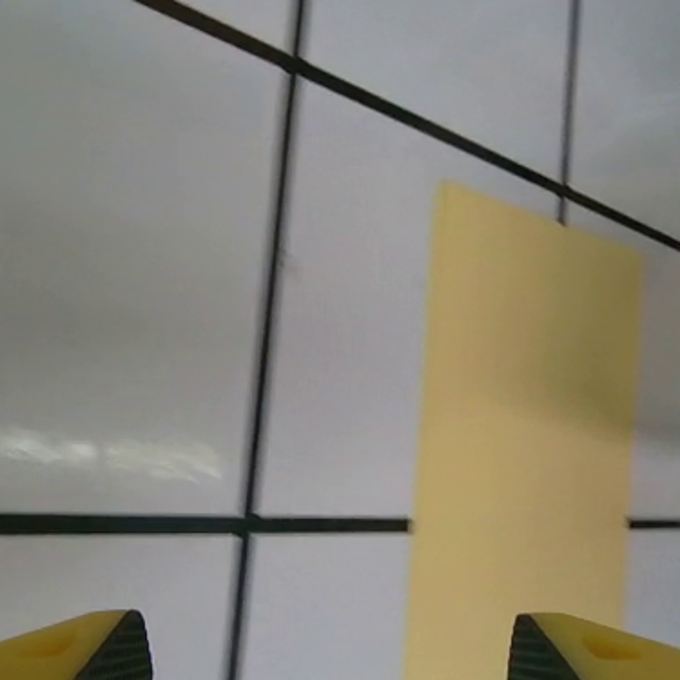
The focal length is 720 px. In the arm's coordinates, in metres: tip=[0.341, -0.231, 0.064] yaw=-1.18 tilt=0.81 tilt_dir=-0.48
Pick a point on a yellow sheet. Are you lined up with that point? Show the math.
Yellow sheet: at (534, 301)
Where the gripper would land if it went straight down: (148, 568)
Offset right in the image: about 0.118 m
Offset up in the image: about 0.061 m
Image right, in the arm's axes = (cos(yaw), sin(yaw)) = (cos(-1.18), sin(-1.18)) = (0.381, -0.925)
Image up, in the arm's axes = (-sin(yaw), cos(yaw)) = (0.925, 0.381)
Move = offset right * image right + offset up * image up = 0.118 * (0.381, -0.925) + 0.061 * (0.925, 0.381) = (0.101, -0.086) m
Goal = tip + move = (0.341, -0.231) + (0.101, -0.086) = (0.442, -0.317) m
Length of the move = sqrt(0.101^2 + (-0.086)^2) = 0.133 m
Lined up (within 0.02 m)? 0.133 >= 0.02, so no
